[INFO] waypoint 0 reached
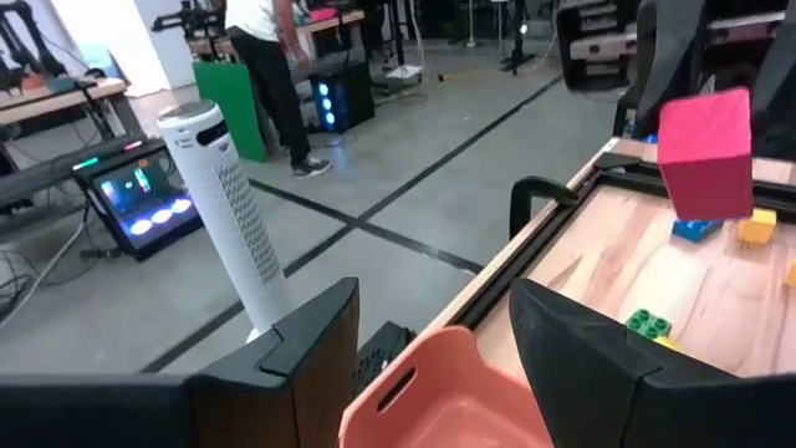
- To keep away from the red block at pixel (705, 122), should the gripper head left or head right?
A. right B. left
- B
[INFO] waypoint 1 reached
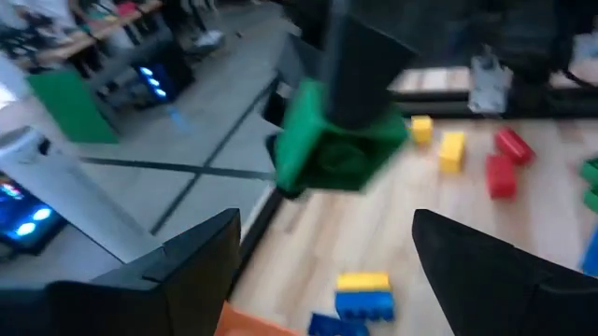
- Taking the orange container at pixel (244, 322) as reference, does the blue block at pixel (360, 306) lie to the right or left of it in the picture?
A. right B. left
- A
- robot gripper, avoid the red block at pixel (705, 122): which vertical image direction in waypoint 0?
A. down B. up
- A
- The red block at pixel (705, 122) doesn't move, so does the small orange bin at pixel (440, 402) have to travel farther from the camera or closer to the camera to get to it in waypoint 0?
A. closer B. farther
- A
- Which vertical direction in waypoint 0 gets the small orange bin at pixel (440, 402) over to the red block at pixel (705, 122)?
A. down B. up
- B
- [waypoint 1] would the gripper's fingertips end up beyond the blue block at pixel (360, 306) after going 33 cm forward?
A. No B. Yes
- B
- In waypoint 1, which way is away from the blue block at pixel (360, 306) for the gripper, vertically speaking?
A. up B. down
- A
